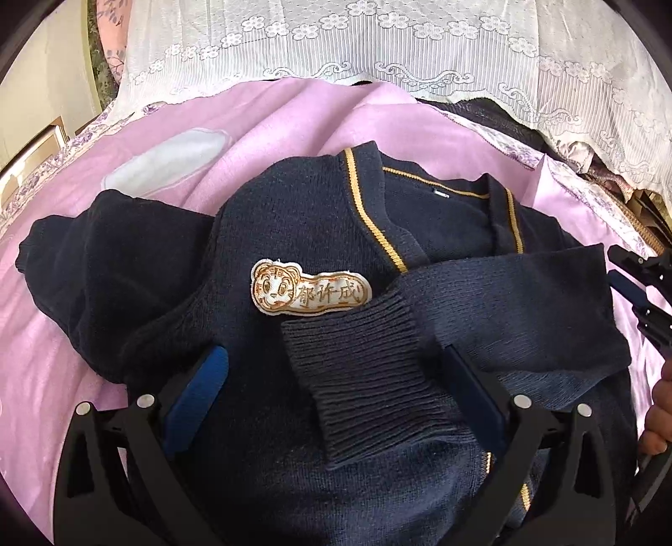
From the lens, the spot at pixel x=430, y=195 is about 17.9 cm away.
The estimated depth of the spot at pixel x=157, y=344 from the camera is 9.1 cm.
Along the camera's viewing axis, the spot at pixel x=372, y=323 is 10.6 cm out.
Looking through the camera, the spot at pixel x=508, y=219 is about 18.1 cm away.
In the real scene, the spot at pixel x=430, y=195 and the spot at pixel x=475, y=399 are separated by 14.9 cm, point to point.
